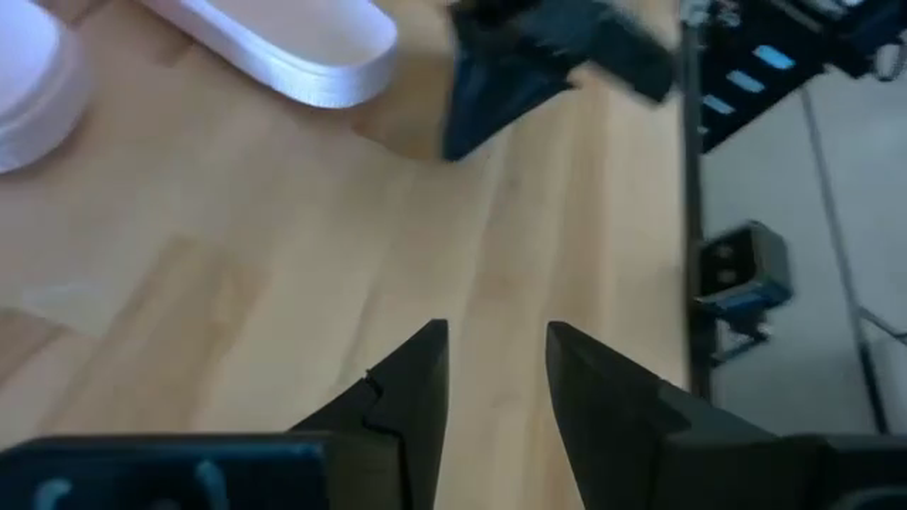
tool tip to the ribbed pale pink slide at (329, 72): 0.185 metres
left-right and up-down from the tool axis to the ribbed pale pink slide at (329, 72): left 0.076 metres; up 0.066 metres
